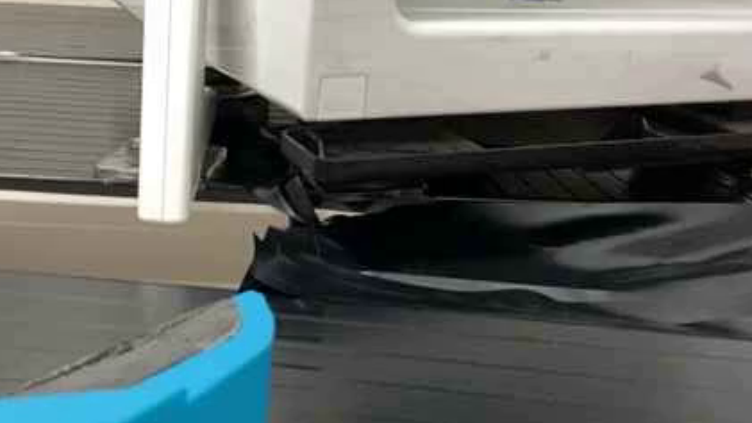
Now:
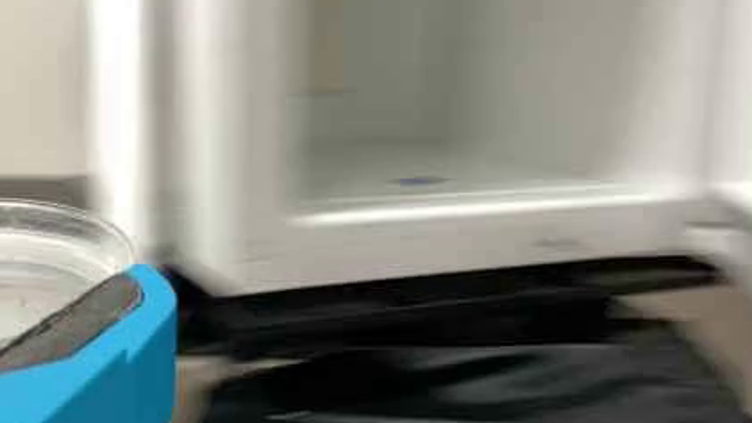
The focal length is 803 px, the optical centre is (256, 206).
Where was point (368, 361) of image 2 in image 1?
[455, 212]
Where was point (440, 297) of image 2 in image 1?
[553, 138]
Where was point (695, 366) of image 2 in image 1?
out of view
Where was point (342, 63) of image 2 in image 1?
out of view
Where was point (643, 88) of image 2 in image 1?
out of view
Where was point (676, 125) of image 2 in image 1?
out of view
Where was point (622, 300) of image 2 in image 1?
out of view
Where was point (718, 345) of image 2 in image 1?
out of view
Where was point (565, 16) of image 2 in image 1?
out of view
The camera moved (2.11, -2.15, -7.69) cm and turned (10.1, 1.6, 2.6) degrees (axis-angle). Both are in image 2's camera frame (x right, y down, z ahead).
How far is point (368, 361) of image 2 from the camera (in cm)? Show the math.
In image 1: (455, 212)
Lens distortion: small
Corrected for the turn = (455, 212) rotated by (-10.1, -1.6, -2.6) degrees = (438, 346)
Disparity in x = 438 - 368 = 70 px
Pixels from centre = 438 - 256 = 182 px
Depth = (focal length * move right - pixels from centre * move ahead) / disparity = (803 * 2.11 - 182 * (-7.69)) / 70 = (1694.33 - (-1399.58)) / 70 = 3093.91 / 70 = 44.2 cm
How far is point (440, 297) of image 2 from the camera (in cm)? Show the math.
In image 1: (553, 138)
Lens distortion: small
Corrected for the turn = (553, 138) rotated by (-10.1, -1.6, -2.6) degrees = (527, 267)
Disparity in x = 527 - 440 = 87 px
Pixels from centre = 527 - 256 = 271 px
Depth = (focal length * move right - pixels from centre * move ahead) / disparity = (803 * 2.11 - 271 * (-7.69)) / 87 = (1694.33 - (-2083.99)) / 87 = 3778.32 / 87 = 43.4 cm
